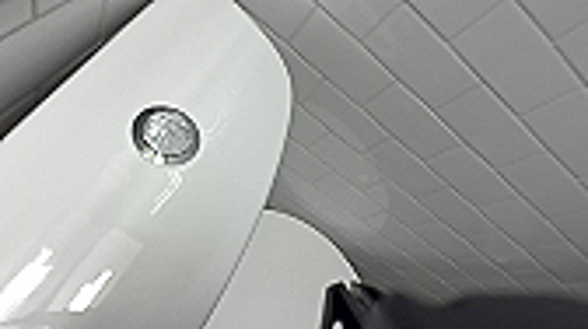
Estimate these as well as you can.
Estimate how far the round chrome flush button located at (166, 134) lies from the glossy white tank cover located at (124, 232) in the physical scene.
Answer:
90 mm
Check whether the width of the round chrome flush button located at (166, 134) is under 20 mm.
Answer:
no
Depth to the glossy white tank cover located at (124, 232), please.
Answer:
233 mm
